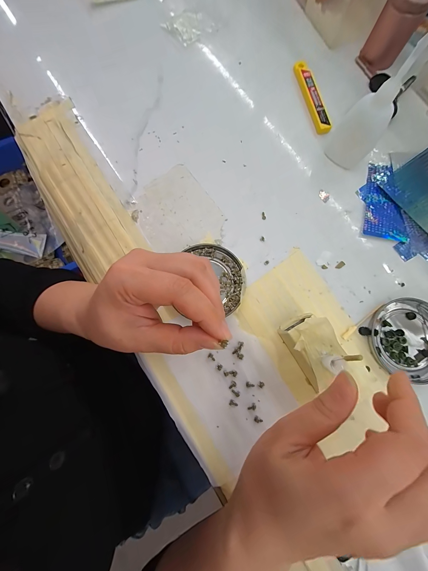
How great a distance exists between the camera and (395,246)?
254mm

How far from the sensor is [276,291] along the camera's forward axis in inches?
9.61

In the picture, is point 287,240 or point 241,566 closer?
point 241,566

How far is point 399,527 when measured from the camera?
109mm

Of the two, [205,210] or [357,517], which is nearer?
[357,517]

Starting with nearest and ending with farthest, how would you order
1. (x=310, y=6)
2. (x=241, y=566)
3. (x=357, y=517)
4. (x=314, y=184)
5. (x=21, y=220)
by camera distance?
(x=357, y=517) < (x=241, y=566) < (x=314, y=184) < (x=310, y=6) < (x=21, y=220)

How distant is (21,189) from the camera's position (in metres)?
0.576

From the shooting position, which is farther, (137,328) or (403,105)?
(403,105)

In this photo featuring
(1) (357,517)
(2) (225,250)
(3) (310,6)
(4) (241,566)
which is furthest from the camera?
(3) (310,6)

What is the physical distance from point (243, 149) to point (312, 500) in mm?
314

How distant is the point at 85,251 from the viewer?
249 millimetres

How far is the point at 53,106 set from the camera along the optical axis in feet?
0.956

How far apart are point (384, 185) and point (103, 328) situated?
1.057 ft

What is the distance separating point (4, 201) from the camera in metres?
0.564

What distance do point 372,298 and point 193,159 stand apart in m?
0.252

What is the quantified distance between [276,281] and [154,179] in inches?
7.15

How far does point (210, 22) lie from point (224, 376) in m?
0.438

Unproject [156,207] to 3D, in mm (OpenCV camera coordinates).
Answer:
(-66, -88, 264)

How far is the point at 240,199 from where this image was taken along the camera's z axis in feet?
0.878

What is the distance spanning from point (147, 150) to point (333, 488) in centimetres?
33.9

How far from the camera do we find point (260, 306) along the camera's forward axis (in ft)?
0.790

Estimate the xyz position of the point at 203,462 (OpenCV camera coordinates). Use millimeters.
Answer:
(-10, 164, 216)

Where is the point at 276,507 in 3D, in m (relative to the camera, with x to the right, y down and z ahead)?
(0.035, 0.124, 0.130)
